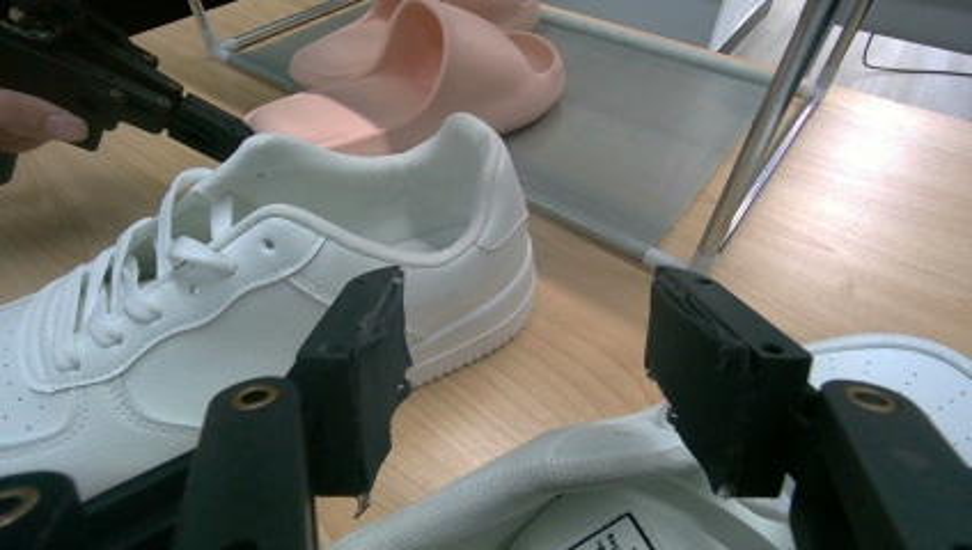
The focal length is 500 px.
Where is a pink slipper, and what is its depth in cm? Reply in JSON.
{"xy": [457, 67], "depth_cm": 32.9}
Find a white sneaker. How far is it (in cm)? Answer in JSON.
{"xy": [184, 317], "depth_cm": 17.2}
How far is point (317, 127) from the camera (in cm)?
32.2
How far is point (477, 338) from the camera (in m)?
0.23
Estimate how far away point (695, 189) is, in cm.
33.1
